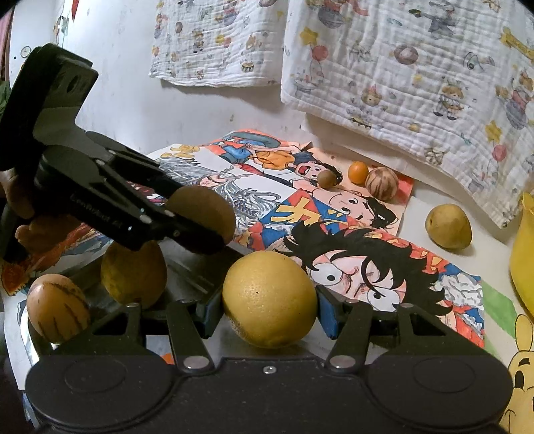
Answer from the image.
The round yellow citrus @ [269, 299] is approximately 45 mm in width.
Depth-wise, of the round yellow citrus @ [269, 299] and the striped tan fruit @ [382, 181], the nearer is the round yellow citrus.
The striped tan fruit @ [382, 181] and the round yellow citrus @ [269, 299] sit about 285 mm from each other.
